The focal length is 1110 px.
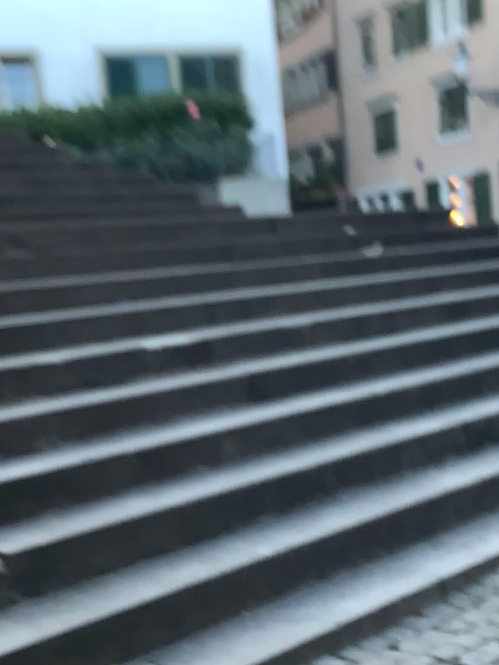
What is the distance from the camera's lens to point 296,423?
4731mm

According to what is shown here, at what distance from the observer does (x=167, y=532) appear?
376 cm

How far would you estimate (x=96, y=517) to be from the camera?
3.64m

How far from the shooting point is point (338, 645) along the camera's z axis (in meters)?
3.28

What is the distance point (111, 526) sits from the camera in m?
3.68

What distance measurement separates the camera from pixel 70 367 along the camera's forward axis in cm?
480

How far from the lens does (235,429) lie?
453cm

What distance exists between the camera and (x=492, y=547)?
3.96 m

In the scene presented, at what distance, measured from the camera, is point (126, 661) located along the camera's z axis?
312cm
